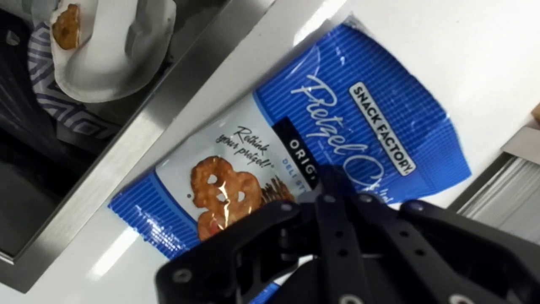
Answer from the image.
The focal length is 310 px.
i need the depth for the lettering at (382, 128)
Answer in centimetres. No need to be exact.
Approximately 16 cm

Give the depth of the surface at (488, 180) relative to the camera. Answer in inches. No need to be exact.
Approximately 9 in

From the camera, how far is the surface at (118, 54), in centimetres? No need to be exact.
Approximately 28 cm

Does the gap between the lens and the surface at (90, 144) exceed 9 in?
Yes

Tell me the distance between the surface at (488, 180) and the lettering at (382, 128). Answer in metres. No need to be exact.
Approximately 0.11 m

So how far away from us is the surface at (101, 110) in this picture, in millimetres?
Approximately 374 mm

